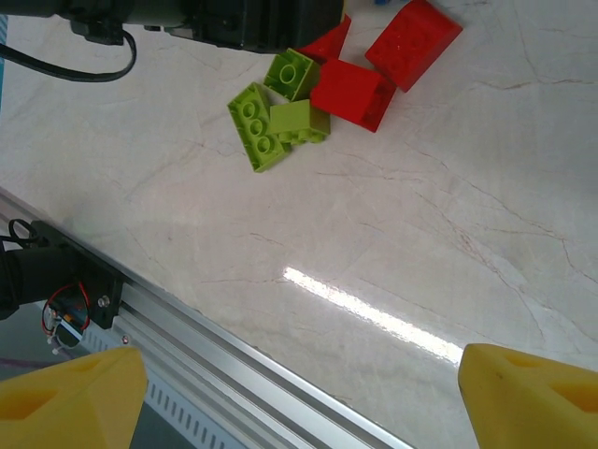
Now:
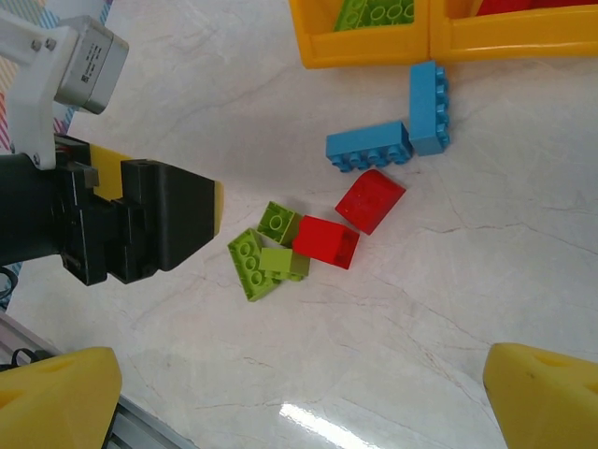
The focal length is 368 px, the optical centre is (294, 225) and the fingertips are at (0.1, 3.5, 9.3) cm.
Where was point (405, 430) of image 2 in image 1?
[427, 313]
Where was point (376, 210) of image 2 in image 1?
[419, 58]
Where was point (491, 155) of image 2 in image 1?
out of view
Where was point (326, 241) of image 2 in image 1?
[354, 93]
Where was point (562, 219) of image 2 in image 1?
out of view
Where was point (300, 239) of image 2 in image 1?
[321, 89]
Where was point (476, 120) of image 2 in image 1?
out of view
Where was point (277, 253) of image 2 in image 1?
[292, 108]
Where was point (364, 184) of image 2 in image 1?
[408, 21]
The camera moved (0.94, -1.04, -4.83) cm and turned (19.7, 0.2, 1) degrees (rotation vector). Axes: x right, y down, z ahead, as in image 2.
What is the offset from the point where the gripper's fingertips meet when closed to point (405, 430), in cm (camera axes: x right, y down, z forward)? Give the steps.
Match in image 1: (427, 313)
Lens distortion: small
Without the rotation = (427, 313) rotated by (-19.7, -0.2, -1) degrees = (450, 462)
Shift in x = 450 − 405 = 45 px
Pixels from centre = 450 − 294 = 156 px
Depth = (focal length × move right − pixels from centre × move ahead) ÷ shift = (368 × 0.94 − 156 × (-4.83)) ÷ 45 = (345.92 − (-753.48)) ÷ 45 = 1099.4 ÷ 45 = 24.4 cm
Right of the camera ≈ 7.5 cm
Down from the camera ≈ 13.7 cm
From the fingertips = (right, down, depth) − fingertips = (7.5, 13.7, 24.4) − (0.1, 3.5, 9.3) = (7.4, 10.2, 15.1) cm
Between the fingers? no
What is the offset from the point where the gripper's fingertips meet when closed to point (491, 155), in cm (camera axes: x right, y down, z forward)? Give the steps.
Match in image 1: out of view, so can't triangulate
Estimated depth ≈ 26.7 cm
Right of the camera ≈ 14.5 cm
Down from the camera ≈ -5.1 cm
From the fingertips = (right, down, depth) − fingertips = (14.5, -5.1, 26.7) − (0.1, 3.5, 9.3) = (14.4, -8.6, 17.4) cm
Between the fingers? no
